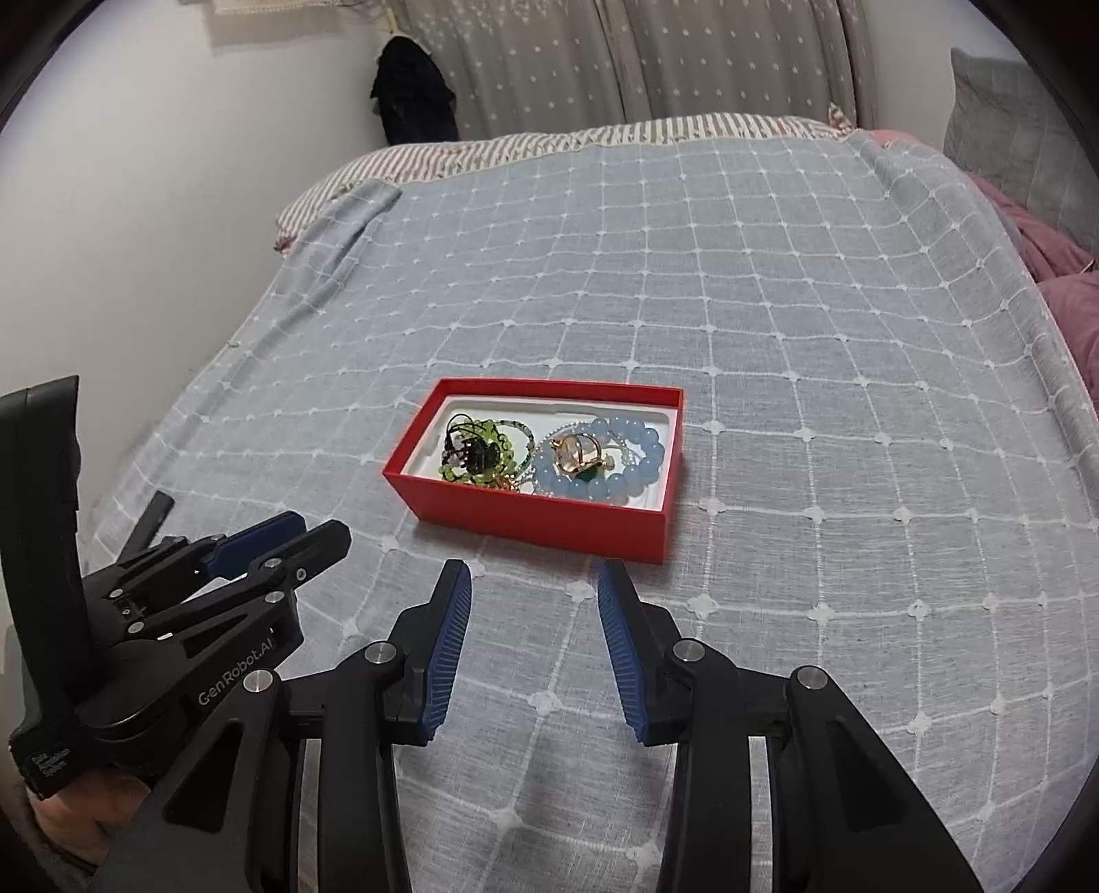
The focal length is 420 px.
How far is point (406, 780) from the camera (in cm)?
17.8
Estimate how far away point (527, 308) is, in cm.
48.3
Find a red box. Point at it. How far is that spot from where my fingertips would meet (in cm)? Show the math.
Where the fingertips would meet: pixel (540, 581), depth ~ 12.9 cm
Red box: pixel (542, 505), depth ~ 22.7 cm
Ahead = object depth - fingertip depth = 22.7 - 12.9 = 9.8 cm
Right of the fingertips ~ 0.2 cm
Down from the fingertips ~ -1.5 cm
Distance = sqrt(ahead**2 + right**2 + down**2) = sqrt(9.8**2 + 0.2**2 + (-1.5)**2) = 9.9 cm
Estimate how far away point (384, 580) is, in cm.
27.4
